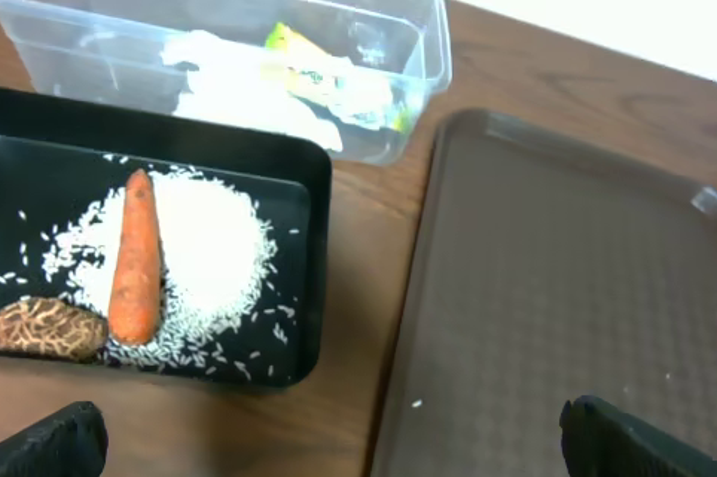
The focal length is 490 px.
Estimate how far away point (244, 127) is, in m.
0.385
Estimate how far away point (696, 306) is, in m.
0.396
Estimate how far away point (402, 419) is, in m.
0.302
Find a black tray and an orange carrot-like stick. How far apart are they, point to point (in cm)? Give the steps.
Black tray: pixel (2, 147), depth ≈ 35.3 cm
Orange carrot-like stick: pixel (134, 294), depth ≈ 28.4 cm
Offset in the image plane ≈ 16.3 cm
Depth offset = 35.3 - 28.4 = 6.9 cm
Distance = sqrt(offset in the image plane^2 + depth offset^2) = sqrt(16.3^2 + 6.9^2) = 17.7 cm
